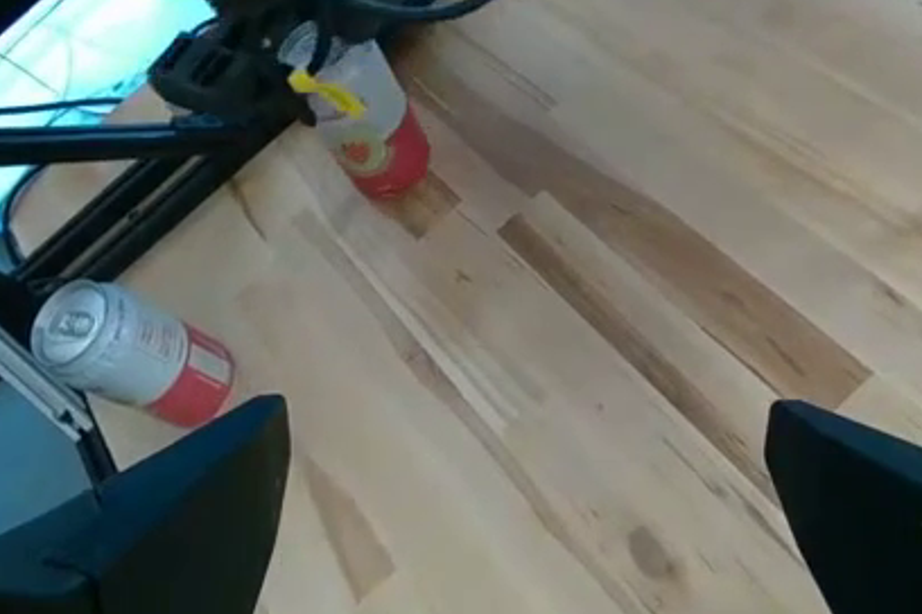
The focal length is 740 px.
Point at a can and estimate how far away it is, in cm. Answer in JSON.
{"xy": [114, 346], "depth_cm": 42.6}
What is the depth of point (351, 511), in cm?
45.3
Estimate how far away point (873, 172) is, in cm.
43.2
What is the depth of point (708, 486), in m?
0.39
